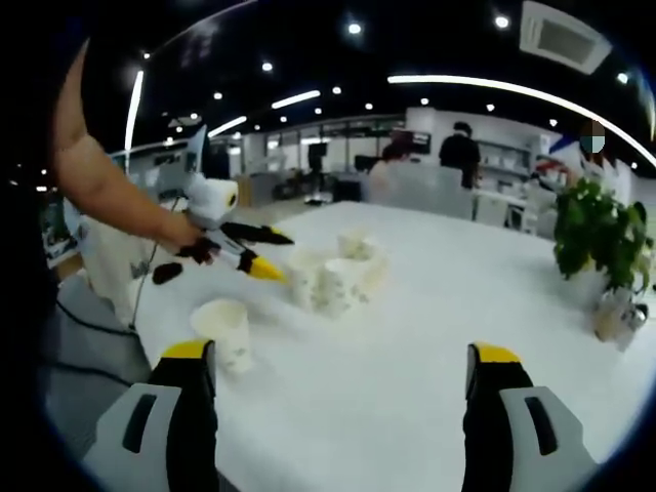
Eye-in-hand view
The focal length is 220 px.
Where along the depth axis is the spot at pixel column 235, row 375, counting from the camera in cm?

22.8 centimeters

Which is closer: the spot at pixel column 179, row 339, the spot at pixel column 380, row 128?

The spot at pixel column 179, row 339

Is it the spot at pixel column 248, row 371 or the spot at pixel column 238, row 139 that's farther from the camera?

The spot at pixel column 238, row 139

